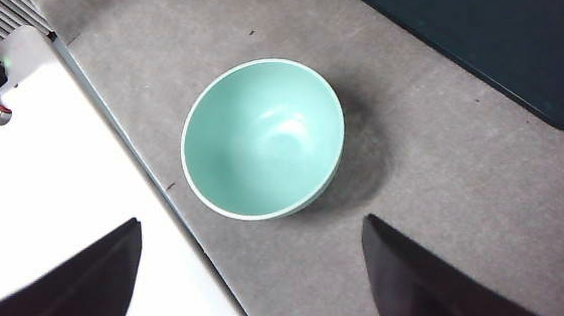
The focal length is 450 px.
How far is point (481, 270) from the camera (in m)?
0.291
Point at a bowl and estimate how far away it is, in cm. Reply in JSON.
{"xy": [263, 133], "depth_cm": 37.4}
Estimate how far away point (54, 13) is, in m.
0.532
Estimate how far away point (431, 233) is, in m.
0.309
